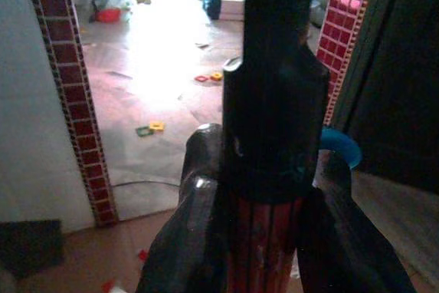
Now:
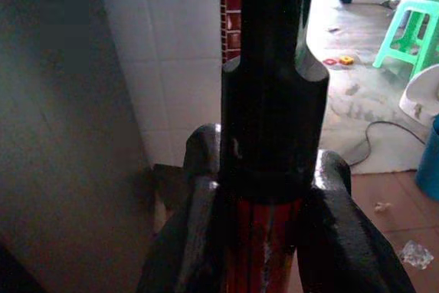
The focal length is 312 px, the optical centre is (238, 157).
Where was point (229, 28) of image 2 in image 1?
[58, 61]
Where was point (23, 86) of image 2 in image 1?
out of view
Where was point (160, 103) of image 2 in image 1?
out of view
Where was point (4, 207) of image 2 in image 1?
out of view
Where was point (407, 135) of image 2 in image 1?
hidden
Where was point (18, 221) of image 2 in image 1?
out of view
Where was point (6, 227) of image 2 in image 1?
out of view
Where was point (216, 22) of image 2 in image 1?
[42, 55]
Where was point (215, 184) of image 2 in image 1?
on the gripper
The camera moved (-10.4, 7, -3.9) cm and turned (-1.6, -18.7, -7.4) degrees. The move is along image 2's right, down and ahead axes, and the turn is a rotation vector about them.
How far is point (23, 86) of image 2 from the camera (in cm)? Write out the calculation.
Same point in image 1: out of view, so can't triangulate
Depth: about 38.9 cm
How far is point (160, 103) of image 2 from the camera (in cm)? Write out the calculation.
Same point in image 1: out of view, so can't triangulate
Depth: about 98.5 cm
